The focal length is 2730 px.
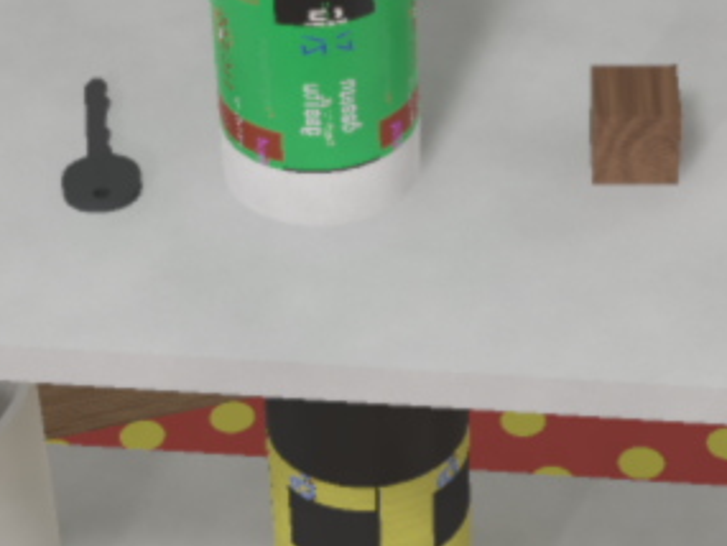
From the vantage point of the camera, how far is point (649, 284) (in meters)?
0.600

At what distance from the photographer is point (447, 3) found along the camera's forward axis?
687 mm

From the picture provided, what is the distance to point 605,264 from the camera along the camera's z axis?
1.989ft

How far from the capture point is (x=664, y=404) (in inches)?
22.79

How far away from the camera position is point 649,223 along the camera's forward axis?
2.024ft
